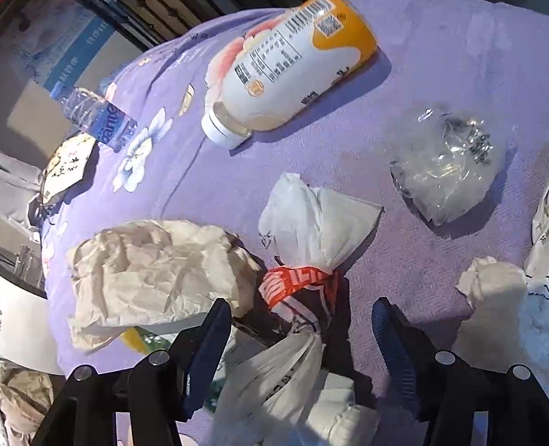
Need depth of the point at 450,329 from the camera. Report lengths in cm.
10.4 centimeters.
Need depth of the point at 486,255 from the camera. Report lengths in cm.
10.4 centimeters.
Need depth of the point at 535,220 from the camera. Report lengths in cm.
9.1 centimeters.
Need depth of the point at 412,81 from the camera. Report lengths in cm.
14.6 centimeters.
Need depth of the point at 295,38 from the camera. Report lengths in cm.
14.5 centimeters.
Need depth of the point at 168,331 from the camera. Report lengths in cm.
11.9 centimeters.
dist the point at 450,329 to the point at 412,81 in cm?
14.7 centimeters.
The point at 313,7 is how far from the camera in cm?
13.7 centimeters.
